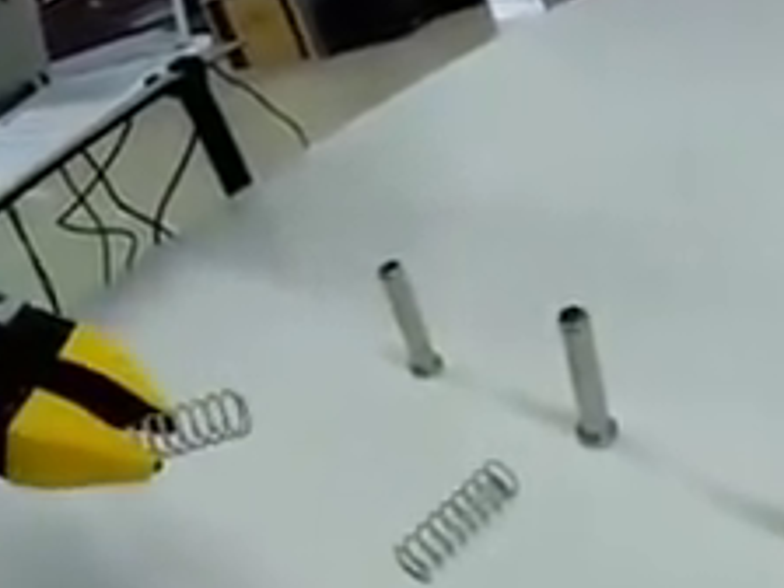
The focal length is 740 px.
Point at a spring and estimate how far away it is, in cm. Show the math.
Location: (495, 481)
Endpoints: (404, 569), (512, 469)
Span in pixels = sqrt((512 - 404)**2 + (569 - 469)**2) = 147 px
Real span ~ 5.8 cm
Distance = focal length * real span / span in pixels = 740 * 5.8 / 147 = 29.2 cm
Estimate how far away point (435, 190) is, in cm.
52.5
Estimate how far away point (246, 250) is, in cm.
56.3
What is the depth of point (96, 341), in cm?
25.1
